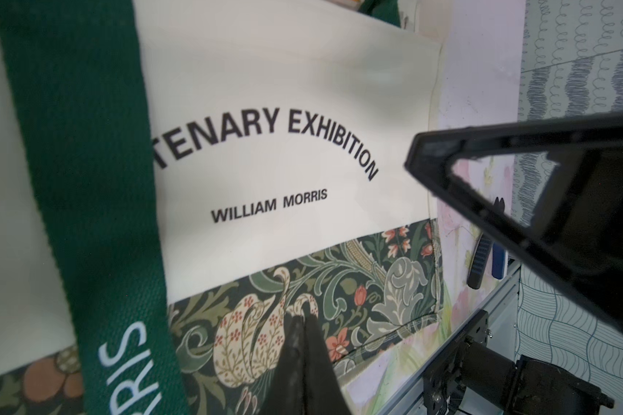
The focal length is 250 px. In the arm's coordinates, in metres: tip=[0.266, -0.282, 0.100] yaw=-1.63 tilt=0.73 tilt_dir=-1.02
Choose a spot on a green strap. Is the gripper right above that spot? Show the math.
Green strap: at (65, 23)
Where the gripper would land: (243, 275)
Offset right in the picture: about -0.067 m
Offset up in the picture: about 0.104 m
Picture right, in the arm's axes = (cos(yaw), sin(yaw)) = (cos(-1.63), sin(-1.63)) = (-0.059, -0.998)
Picture up, in the arm's axes = (-sin(yaw), cos(yaw)) = (0.998, -0.059)
Move = offset right * picture right + offset up * picture up = -0.067 * (-0.059, -0.998) + 0.104 * (0.998, -0.059) = (0.108, 0.061) m
Target = tip + move = (0.266, -0.282) + (0.108, 0.061) = (0.374, -0.221) m
Distance to move = sqrt(0.108^2 + 0.061^2) = 0.124 m
Lined up (within 0.02 m)? 0.124 >= 0.02, so no
